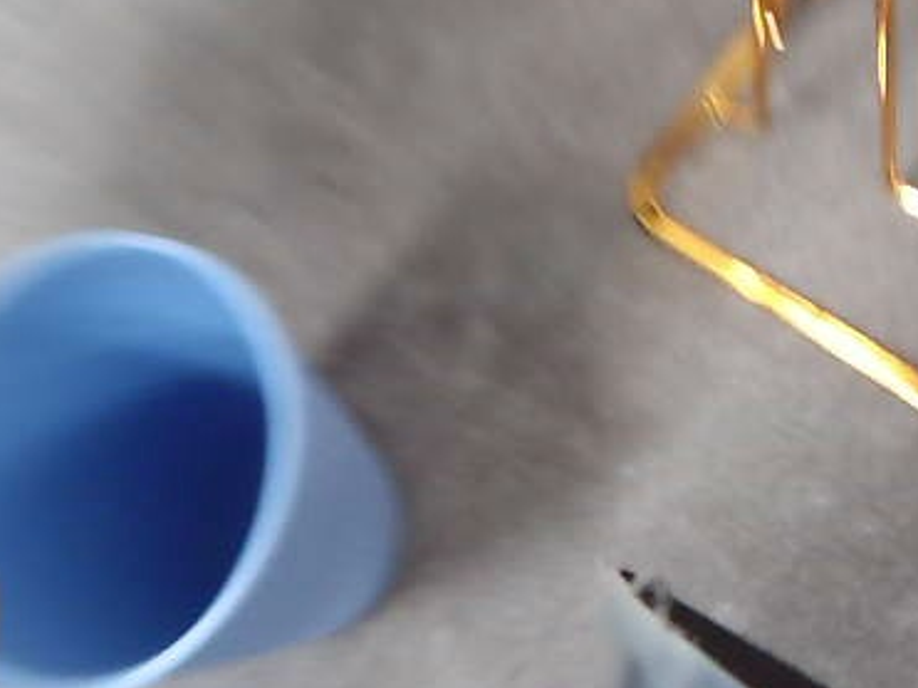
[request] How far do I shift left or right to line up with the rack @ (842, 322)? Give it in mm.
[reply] Right: 121 millimeters.
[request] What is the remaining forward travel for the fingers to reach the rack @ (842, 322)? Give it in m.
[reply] 0.128 meters.
